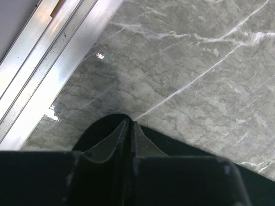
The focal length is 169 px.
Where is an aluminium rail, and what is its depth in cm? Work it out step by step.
Pixel: (52, 73)
Edge pixels: (14, 42), (68, 79)
Size in pixels = √((68 - 14)² + (79 - 42)²) = 65 px
Real size ≈ 5.2 cm
Depth = focal length · real size / size in pixels = 169 · 5.2 / 65 = 13.5 cm
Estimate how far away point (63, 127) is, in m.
0.153
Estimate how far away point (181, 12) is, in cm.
15.2
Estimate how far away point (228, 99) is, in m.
0.203
